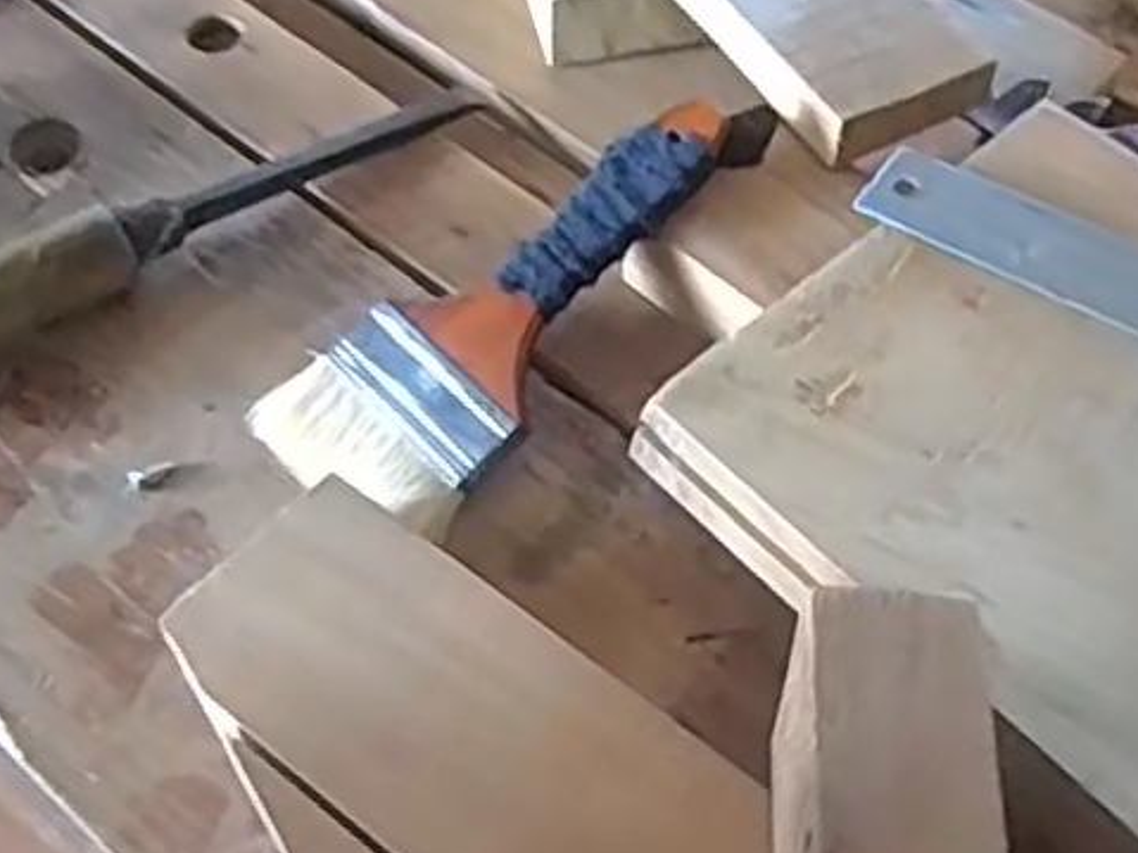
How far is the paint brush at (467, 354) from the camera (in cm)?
46.9
